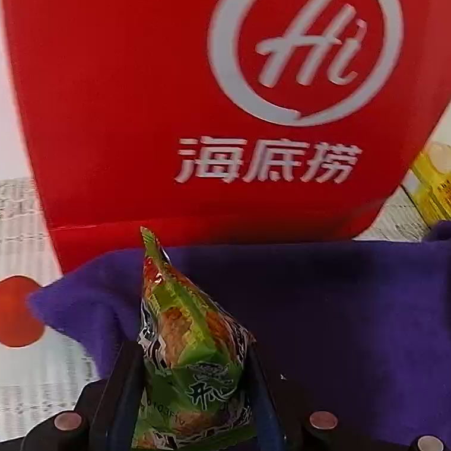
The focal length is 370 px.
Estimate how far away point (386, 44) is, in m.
0.119
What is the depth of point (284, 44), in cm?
11.6
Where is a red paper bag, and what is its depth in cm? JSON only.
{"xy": [241, 35], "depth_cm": 11.2}
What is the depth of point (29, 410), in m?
0.165
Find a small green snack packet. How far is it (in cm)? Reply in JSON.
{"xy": [194, 407], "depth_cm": 10.4}
